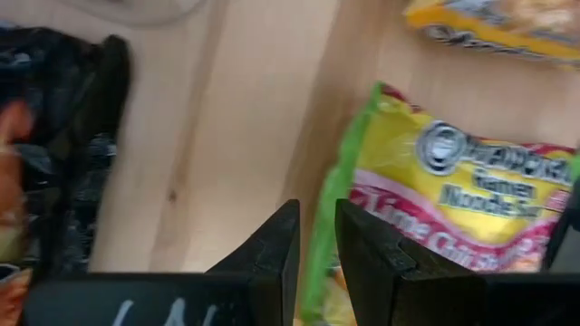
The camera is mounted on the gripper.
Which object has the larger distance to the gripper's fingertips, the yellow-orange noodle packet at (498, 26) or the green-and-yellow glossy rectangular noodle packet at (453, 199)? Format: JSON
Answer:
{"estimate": "yellow-orange noodle packet"}
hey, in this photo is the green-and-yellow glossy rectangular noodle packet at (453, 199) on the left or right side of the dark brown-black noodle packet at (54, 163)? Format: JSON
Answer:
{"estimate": "right"}
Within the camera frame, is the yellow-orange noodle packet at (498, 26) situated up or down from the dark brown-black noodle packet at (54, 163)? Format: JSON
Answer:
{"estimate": "up"}
